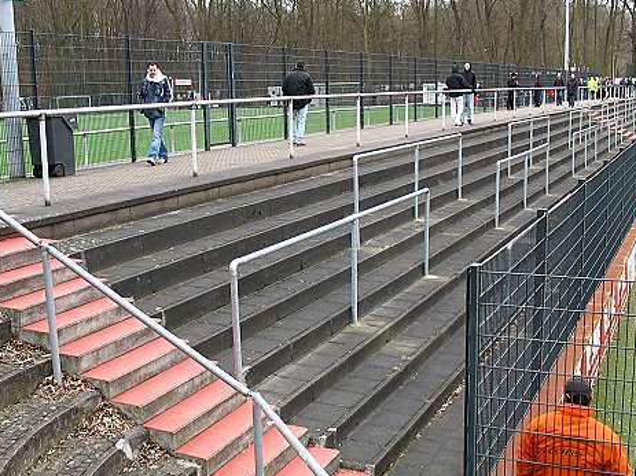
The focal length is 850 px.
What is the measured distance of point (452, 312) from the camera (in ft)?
28.0

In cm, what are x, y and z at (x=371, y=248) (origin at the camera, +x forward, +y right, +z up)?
(922, 58, -12)

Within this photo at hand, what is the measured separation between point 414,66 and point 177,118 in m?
12.1

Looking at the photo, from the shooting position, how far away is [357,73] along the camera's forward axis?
2156cm

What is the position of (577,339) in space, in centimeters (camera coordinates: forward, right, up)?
(583, 180, -70)

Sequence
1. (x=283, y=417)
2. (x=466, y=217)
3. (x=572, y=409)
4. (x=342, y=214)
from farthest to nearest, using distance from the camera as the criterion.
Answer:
1. (x=466, y=217)
2. (x=342, y=214)
3. (x=283, y=417)
4. (x=572, y=409)

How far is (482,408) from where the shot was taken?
4.66 metres

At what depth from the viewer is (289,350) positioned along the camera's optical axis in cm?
656

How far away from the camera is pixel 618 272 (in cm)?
1028

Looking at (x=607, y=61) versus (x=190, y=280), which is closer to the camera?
(x=190, y=280)

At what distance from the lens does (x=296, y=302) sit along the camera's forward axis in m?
7.37

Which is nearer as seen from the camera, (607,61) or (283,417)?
(283,417)

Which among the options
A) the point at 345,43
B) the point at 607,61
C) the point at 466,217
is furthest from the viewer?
the point at 607,61

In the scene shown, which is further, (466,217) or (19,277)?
(466,217)

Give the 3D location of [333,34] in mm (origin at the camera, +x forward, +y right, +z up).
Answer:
(45600, 812, 10830)

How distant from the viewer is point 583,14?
60.2 metres

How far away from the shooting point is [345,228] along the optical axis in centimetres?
866

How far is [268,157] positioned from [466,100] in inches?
381

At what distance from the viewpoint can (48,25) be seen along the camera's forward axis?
1110 inches

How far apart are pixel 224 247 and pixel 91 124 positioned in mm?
7924

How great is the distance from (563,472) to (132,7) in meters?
46.1

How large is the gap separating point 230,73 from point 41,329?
971cm

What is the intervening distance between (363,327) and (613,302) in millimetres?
2154
